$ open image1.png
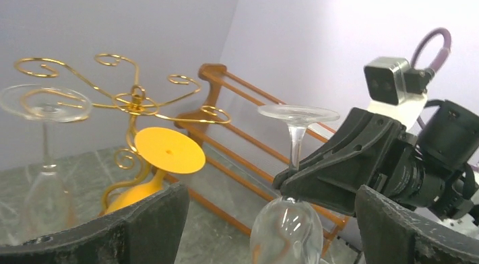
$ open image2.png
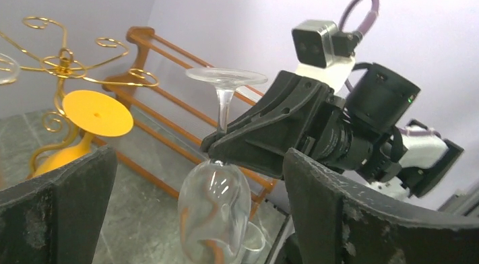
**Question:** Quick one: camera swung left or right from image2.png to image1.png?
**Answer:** Left

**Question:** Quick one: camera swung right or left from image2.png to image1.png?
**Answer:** Left

